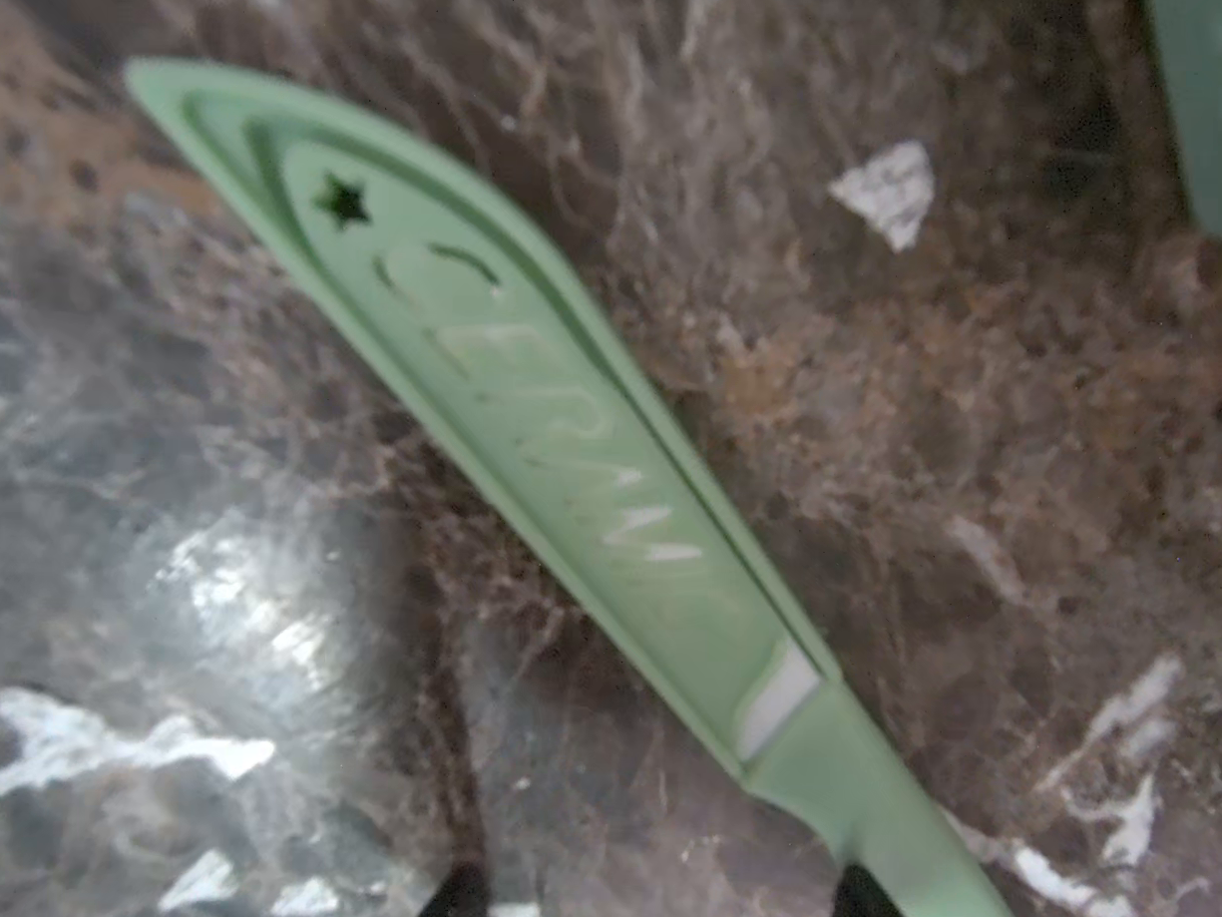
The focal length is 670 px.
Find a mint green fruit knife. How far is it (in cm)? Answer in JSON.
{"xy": [426, 265], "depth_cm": 6.1}
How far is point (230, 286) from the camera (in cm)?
6.0
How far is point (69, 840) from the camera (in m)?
0.080
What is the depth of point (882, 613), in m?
0.088
